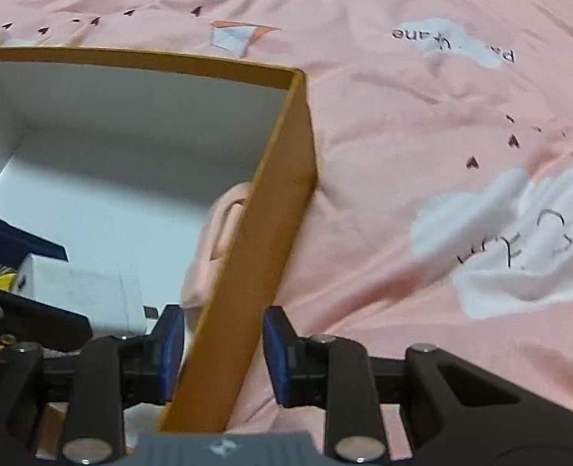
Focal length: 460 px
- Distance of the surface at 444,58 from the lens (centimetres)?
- approx. 51.0 cm
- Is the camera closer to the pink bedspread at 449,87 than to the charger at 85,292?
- no
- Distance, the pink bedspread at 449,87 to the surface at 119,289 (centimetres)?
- approx. 42.2 cm
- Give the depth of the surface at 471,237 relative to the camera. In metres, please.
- approx. 0.316 m
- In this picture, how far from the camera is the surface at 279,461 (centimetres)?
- approx. 5.6 cm
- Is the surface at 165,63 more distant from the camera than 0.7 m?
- no
